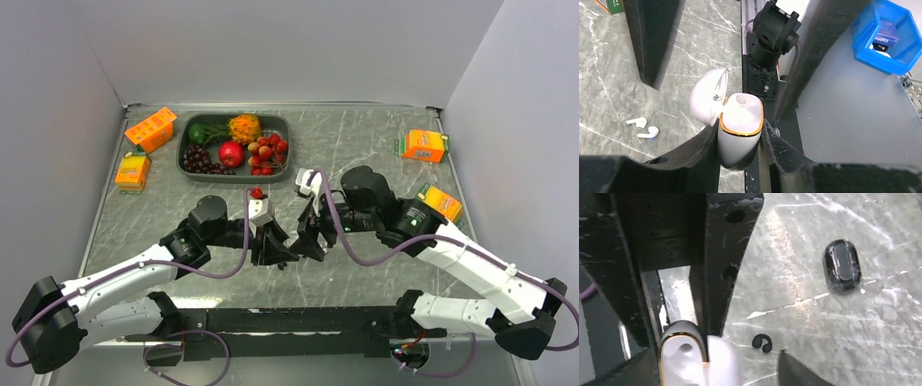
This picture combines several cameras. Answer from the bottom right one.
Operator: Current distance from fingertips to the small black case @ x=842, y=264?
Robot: 11.4 inches
